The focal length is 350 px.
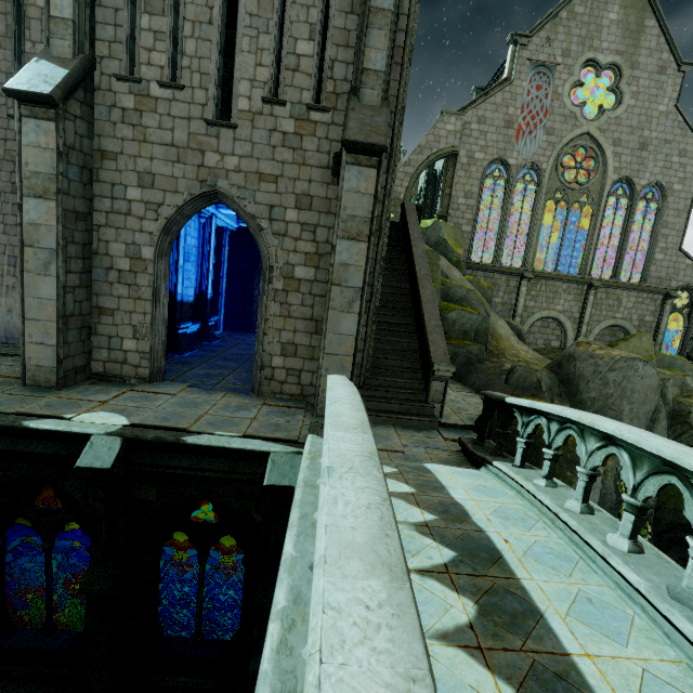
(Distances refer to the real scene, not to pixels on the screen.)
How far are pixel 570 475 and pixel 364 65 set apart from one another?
9.64 m

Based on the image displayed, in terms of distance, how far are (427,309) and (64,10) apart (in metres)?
10.6

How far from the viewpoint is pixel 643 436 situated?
11.3 ft

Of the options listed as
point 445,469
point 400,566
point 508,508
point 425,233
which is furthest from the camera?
point 425,233

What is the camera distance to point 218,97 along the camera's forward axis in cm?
816

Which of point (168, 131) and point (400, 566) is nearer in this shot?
point (400, 566)

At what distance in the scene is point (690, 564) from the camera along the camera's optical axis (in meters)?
2.93

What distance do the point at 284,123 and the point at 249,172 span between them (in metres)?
1.39

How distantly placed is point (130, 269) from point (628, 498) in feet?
33.6

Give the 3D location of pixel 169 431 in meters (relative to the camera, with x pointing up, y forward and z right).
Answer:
(-1.62, 6.60, -3.37)

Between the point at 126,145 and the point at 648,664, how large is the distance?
461 inches

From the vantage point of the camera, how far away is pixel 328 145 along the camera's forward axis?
27.2 ft

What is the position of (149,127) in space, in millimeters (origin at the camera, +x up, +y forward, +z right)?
(5122, 8094, -4591)

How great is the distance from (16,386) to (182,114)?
729 centimetres

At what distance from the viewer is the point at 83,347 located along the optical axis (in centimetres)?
856

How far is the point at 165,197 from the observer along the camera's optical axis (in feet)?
27.3

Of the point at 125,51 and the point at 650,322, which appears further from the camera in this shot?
the point at 650,322

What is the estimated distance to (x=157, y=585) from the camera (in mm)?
7496

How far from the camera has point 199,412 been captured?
769 centimetres

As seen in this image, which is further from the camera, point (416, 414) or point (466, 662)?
point (416, 414)

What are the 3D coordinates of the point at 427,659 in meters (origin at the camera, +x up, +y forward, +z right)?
(-0.95, 1.05, 0.24)

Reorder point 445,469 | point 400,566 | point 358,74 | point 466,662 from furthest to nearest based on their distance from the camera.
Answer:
point 358,74 > point 445,469 > point 466,662 > point 400,566

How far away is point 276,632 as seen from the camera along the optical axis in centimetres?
224
